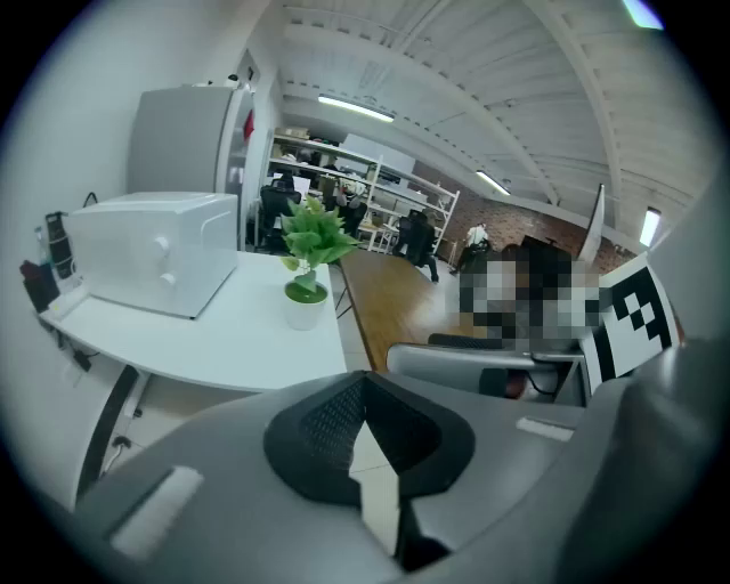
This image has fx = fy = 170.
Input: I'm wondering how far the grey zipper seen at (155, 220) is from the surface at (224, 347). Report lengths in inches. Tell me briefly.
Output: I can't spot any grey zipper.
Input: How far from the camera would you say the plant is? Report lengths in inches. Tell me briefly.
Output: In camera coordinates, the plant has a depth of 13.2 inches.
